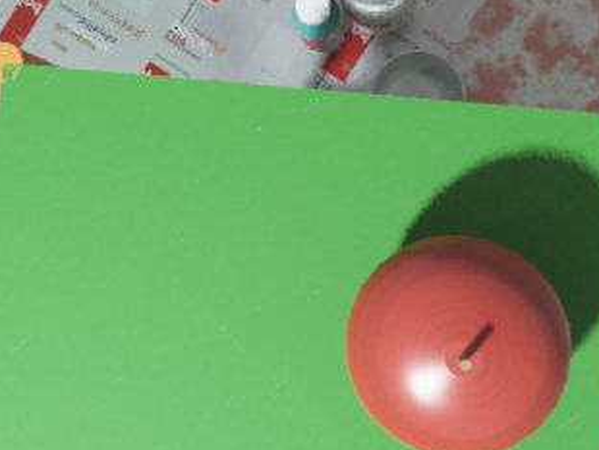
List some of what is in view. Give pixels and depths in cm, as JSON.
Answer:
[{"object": "bottle", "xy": [317, 22], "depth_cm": 84.7}]

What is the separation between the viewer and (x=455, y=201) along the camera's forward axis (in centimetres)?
30.6

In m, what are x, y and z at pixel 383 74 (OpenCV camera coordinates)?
(0.081, -0.146, 0.946)

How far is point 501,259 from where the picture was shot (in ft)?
0.86

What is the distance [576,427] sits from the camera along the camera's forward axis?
303 mm

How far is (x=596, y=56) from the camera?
3.111ft

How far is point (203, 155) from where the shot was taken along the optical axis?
314 mm

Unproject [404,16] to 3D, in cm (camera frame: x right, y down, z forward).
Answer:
(9.9, -19.7, 92.6)

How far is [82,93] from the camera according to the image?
317 mm

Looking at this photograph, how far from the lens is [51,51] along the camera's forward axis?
1.00 m

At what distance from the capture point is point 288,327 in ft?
1.02
